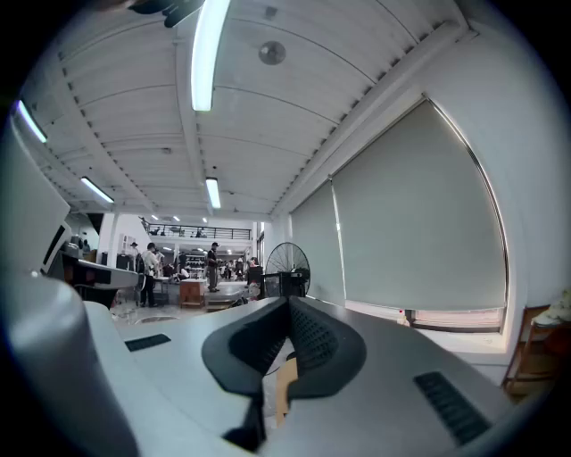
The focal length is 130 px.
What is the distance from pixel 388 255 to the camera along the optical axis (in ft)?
4.444

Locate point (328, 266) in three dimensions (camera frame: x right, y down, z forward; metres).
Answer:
(0.744, 0.673, 2.375)

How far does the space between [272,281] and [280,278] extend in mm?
144

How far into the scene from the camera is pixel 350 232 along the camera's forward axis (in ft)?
6.394

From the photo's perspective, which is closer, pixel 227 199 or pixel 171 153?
pixel 171 153

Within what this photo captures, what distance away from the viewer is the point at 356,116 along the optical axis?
141.5cm

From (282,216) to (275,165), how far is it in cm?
187.9

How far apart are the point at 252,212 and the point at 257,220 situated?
1.093 feet

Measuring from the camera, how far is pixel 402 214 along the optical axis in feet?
4.009

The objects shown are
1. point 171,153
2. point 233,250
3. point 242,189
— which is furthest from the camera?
point 233,250

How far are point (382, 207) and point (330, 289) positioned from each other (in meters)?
1.630

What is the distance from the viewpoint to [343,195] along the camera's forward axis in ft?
6.965

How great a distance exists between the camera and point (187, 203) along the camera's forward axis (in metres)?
3.707

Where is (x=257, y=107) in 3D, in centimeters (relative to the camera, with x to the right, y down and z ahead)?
(-41.2, -164.0, 142.7)

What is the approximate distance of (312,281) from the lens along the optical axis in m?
2.839

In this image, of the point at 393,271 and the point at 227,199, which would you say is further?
the point at 227,199

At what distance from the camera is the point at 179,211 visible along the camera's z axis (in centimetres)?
381.8

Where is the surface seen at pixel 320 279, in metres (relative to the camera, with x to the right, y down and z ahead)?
(0.651, 1.001, 2.570)

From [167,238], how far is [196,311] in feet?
14.614

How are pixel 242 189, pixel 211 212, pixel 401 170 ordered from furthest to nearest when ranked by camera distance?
pixel 211 212
pixel 242 189
pixel 401 170

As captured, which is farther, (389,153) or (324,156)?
(324,156)

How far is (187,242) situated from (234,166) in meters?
4.930

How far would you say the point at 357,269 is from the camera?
1763 mm
